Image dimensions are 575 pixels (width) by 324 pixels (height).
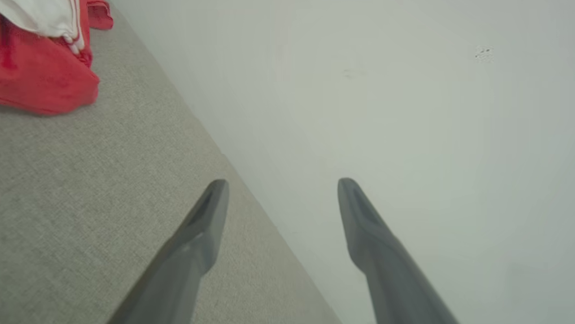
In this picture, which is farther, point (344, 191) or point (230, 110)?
point (230, 110)

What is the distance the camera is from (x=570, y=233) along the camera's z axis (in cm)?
72.0

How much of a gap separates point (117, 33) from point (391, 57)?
478mm

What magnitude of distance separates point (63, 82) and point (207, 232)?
0.20 meters

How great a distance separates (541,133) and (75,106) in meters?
0.86

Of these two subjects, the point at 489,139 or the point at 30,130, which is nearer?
the point at 30,130

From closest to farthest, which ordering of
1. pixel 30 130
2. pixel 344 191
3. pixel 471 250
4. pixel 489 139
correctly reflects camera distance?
pixel 344 191 < pixel 30 130 < pixel 489 139 < pixel 471 250

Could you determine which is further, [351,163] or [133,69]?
[351,163]

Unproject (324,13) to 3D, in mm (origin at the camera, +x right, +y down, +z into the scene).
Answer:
(70, -285, 530)

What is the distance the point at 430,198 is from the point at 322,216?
10.92 inches

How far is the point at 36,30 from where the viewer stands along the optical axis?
0.17 meters

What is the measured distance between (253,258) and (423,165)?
1.583ft

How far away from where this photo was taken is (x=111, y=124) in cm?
25.4

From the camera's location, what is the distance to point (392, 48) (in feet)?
1.82

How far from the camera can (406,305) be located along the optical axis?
59 millimetres

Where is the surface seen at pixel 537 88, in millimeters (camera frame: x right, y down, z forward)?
(551, -163, 578)

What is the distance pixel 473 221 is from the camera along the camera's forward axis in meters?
0.71

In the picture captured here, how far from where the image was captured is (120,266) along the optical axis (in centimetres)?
19.7

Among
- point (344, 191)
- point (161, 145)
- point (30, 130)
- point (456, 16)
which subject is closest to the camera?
point (344, 191)

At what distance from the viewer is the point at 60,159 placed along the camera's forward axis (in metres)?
0.19

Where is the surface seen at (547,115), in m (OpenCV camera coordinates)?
(0.598, -0.109, 0.600)

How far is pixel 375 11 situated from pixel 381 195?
40.8cm

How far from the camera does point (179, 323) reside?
0.203ft
